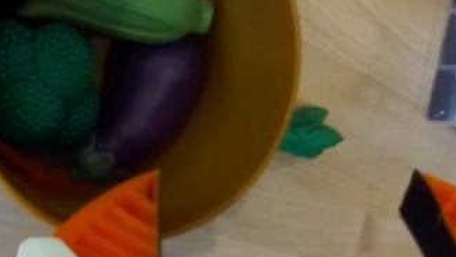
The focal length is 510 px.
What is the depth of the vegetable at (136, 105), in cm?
24.9
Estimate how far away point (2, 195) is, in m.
0.265
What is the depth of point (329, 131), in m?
0.333
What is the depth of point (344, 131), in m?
0.371
